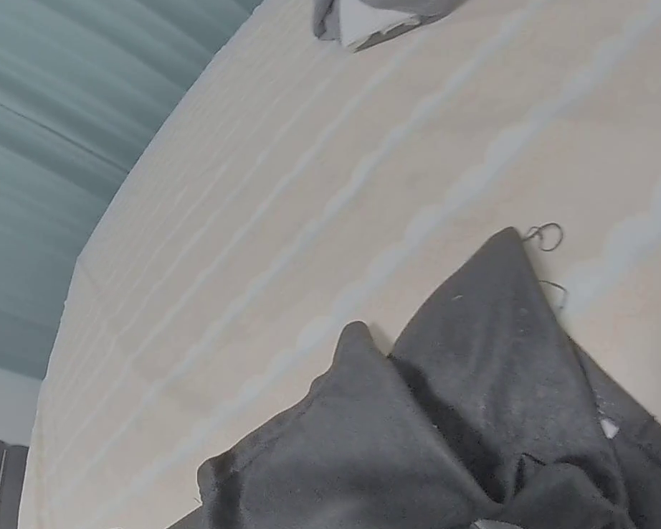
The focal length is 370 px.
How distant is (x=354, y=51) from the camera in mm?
363

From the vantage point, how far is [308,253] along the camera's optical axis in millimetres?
251

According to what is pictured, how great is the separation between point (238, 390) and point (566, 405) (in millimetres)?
192

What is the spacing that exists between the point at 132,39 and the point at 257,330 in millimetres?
1441

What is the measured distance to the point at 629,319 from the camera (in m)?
0.113

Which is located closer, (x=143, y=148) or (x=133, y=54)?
(x=133, y=54)

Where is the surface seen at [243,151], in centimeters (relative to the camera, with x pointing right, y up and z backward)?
(-10.0, 13.5, -43.3)

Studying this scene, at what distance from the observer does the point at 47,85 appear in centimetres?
114.4

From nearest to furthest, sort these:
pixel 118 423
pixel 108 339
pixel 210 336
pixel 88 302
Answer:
pixel 210 336 < pixel 118 423 < pixel 108 339 < pixel 88 302

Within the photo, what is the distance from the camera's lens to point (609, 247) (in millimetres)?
130

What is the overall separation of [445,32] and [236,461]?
1.120ft

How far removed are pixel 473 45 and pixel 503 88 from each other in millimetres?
63

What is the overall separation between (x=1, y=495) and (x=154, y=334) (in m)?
2.077

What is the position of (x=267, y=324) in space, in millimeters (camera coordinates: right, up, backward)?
(-42, -40, -244)

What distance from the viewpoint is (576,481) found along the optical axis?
0.089 metres

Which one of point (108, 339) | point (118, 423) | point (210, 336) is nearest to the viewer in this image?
point (210, 336)

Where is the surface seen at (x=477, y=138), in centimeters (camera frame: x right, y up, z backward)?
(8.1, 7.1, -20.1)

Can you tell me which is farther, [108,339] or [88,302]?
[88,302]

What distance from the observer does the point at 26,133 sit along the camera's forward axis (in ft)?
3.955

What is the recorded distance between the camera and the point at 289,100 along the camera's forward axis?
1.345 feet

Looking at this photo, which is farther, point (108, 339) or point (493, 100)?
point (108, 339)

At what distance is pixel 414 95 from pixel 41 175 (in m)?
1.682

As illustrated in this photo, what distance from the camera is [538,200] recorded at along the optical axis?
160 mm
